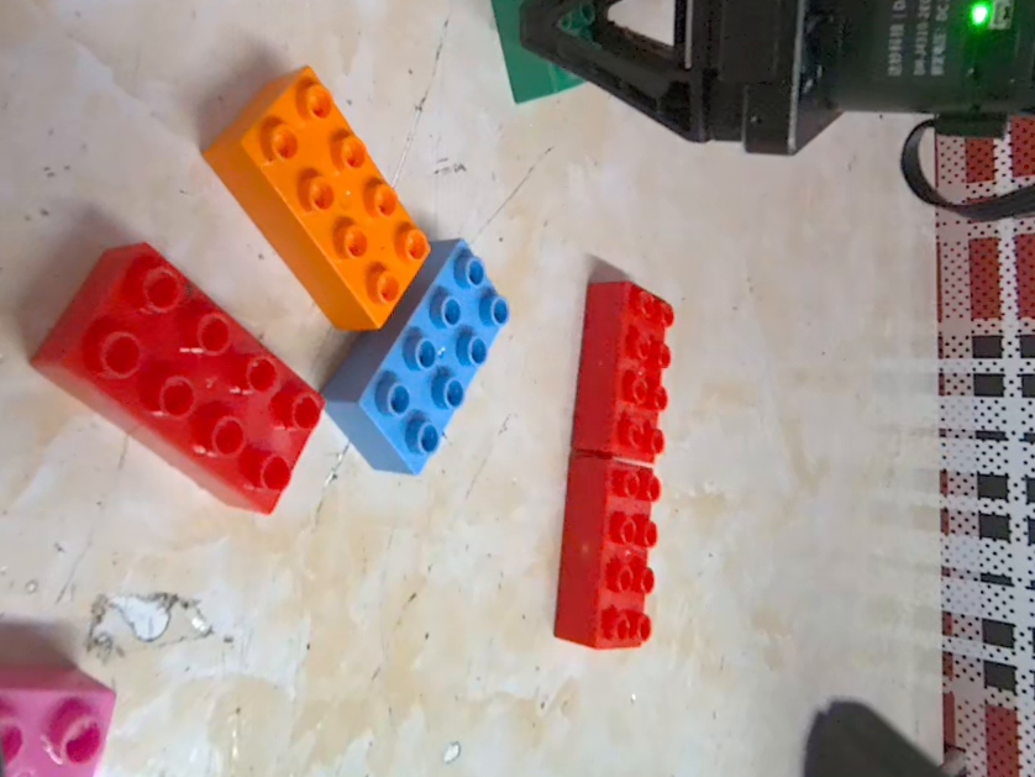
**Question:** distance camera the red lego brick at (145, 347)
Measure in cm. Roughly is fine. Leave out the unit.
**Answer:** 18

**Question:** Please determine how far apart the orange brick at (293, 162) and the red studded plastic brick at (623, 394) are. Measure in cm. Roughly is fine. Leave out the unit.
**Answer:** 17

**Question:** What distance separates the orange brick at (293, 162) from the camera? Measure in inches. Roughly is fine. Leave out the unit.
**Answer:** 8

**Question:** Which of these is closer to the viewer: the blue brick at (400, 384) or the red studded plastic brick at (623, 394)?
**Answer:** blue brick

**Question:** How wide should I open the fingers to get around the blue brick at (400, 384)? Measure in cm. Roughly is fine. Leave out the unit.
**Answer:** 3

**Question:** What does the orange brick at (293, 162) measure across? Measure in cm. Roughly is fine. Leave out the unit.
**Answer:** 4

